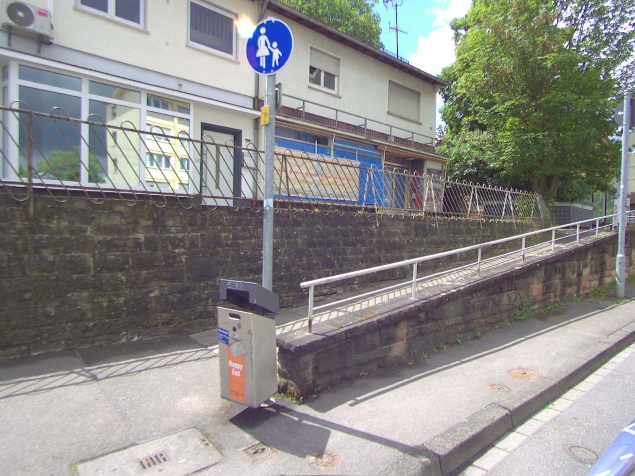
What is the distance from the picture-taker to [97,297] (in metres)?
4.43

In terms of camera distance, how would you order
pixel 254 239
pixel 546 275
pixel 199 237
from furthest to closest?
1. pixel 546 275
2. pixel 254 239
3. pixel 199 237

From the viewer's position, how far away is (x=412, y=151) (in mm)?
16698

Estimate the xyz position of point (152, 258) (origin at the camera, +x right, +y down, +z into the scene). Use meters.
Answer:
(-2.02, 0.24, 4.82)

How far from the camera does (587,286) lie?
8467mm

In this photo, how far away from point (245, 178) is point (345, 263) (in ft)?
20.1

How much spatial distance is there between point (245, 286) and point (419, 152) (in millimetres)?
13308

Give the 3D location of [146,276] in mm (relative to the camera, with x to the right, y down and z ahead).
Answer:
(-2061, 446, 4779)

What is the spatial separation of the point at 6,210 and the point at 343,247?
467 centimetres

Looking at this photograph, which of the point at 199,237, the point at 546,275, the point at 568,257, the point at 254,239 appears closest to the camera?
the point at 199,237

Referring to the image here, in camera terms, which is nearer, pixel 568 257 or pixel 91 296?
pixel 91 296

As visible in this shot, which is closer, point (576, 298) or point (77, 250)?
point (77, 250)

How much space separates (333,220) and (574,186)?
16.6 metres

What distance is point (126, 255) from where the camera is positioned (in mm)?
4662

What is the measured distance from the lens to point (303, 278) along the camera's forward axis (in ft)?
20.6

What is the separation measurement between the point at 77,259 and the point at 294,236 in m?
3.00

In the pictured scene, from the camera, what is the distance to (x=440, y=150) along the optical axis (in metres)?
18.1

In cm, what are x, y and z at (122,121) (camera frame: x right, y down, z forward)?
(-235, -136, 475)

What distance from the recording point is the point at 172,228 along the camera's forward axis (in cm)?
505

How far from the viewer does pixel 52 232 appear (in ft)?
13.9

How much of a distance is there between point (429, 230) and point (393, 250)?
1.34m

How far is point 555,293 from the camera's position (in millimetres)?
7105

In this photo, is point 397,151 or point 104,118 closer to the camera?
point 104,118
